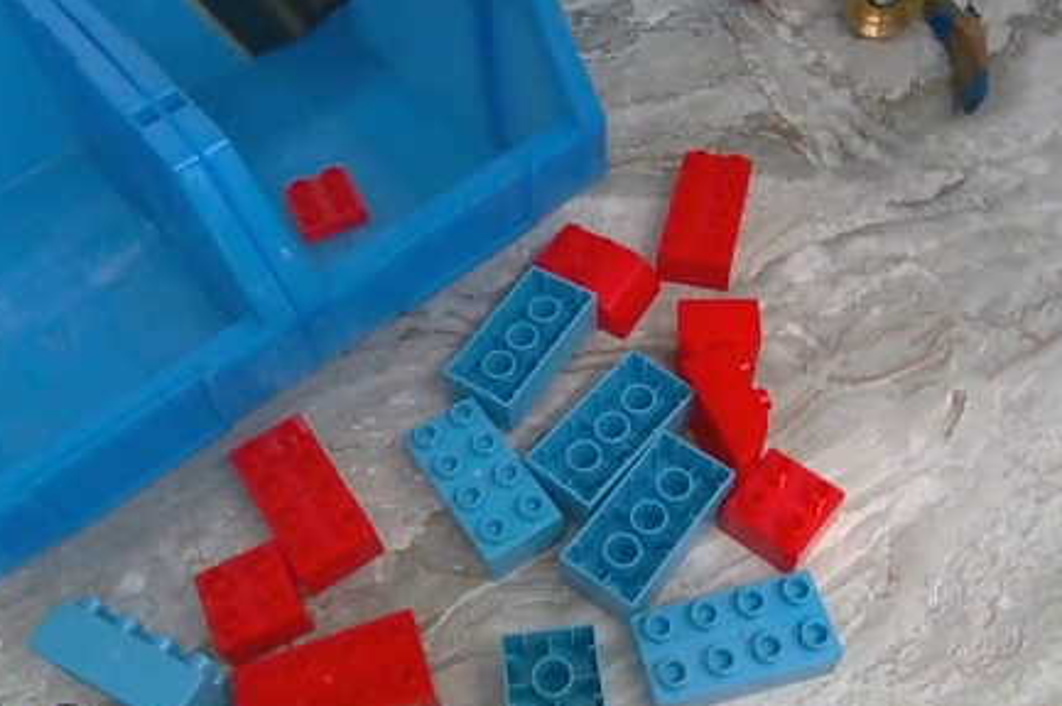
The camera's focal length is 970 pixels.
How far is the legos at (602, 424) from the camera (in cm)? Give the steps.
True span ~ 2.9 cm
Endpoints: (579, 401), (633, 455)
Span in pixels = sqrt((633 - 579)**2 + (455 - 401)**2) = 76 px
Depth = focal length * true span / span in pixels = 970 * 2.9 / 76 = 37.0 cm
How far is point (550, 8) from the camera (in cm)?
37.6
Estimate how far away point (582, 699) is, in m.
0.316
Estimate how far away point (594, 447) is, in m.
0.357
